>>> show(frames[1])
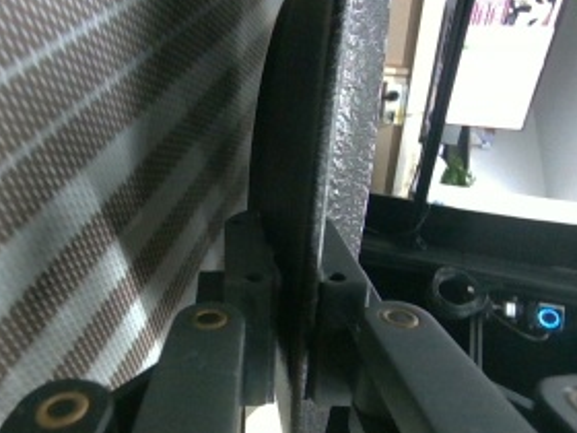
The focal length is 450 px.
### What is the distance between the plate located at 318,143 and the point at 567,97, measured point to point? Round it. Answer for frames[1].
My estimate is 4.6 meters.

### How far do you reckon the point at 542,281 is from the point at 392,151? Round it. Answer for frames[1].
About 0.7 meters apart.

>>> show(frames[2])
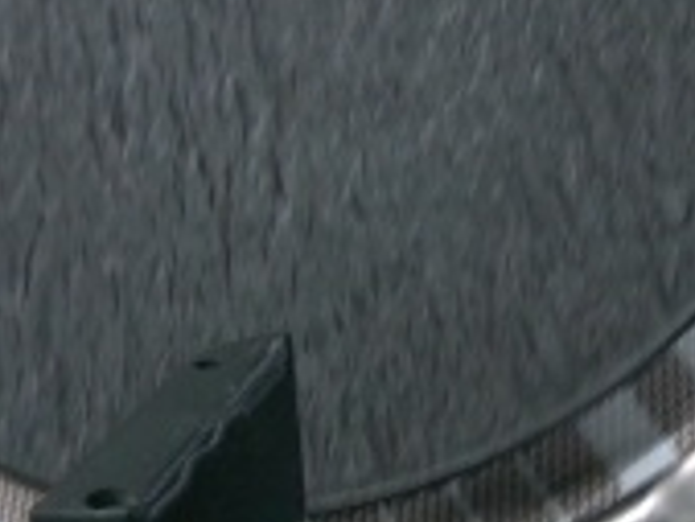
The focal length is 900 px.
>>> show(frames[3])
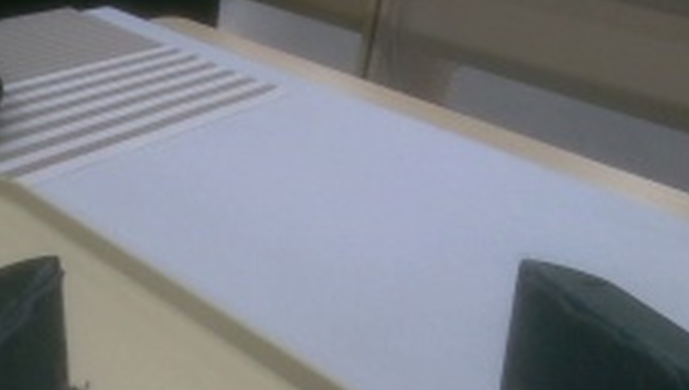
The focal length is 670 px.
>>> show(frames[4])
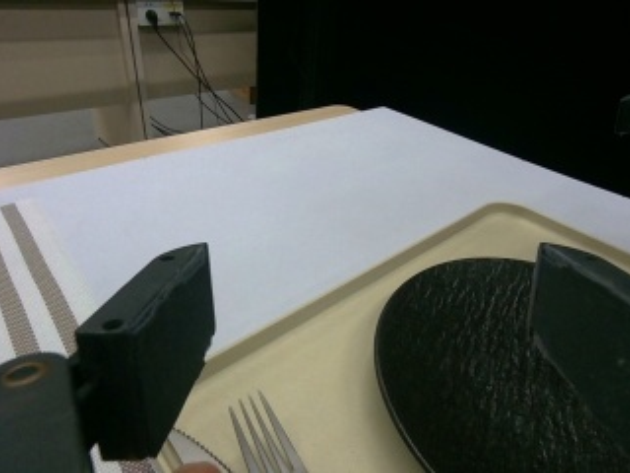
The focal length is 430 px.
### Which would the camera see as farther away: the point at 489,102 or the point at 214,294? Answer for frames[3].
The point at 489,102 lies farther out.

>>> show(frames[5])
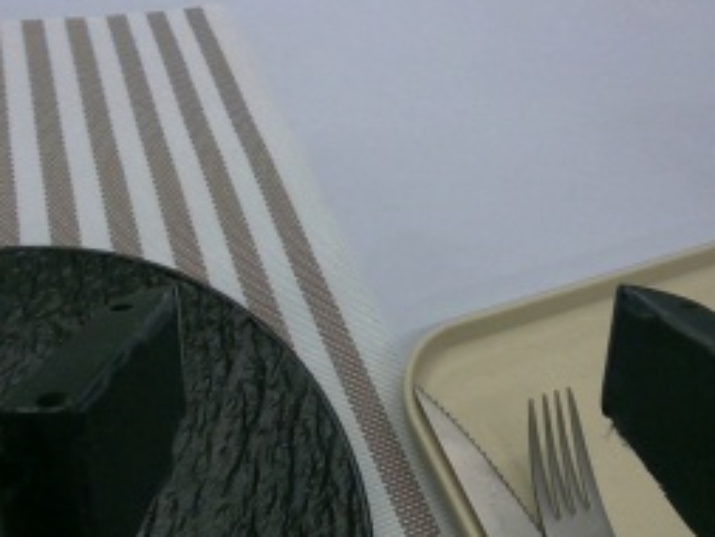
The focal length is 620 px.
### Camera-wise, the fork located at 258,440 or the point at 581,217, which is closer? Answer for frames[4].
The fork located at 258,440 is closer.

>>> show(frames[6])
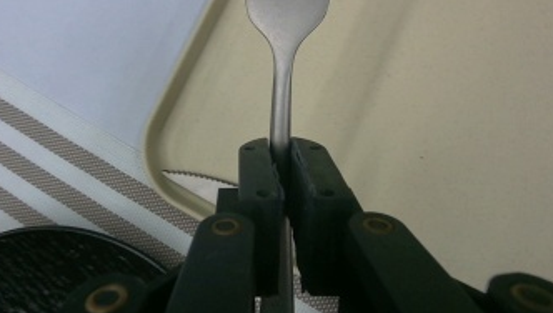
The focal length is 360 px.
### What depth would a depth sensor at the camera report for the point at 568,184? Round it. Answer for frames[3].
Looks like 0.5 meters.

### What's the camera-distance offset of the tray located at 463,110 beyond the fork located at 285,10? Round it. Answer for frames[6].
The tray located at 463,110 sits 0.1 meters further back.

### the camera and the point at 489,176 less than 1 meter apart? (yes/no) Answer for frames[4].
Yes

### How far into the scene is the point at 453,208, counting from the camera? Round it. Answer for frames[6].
About 0.2 meters.

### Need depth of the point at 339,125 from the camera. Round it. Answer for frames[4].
It's roughly 0.6 meters from the lens.

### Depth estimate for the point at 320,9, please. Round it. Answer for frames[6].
Depth: 0.1 meters.

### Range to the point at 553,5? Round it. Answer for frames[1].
Estimated at 1.6 meters.

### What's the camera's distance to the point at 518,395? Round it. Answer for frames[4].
That's 0.2 meters.

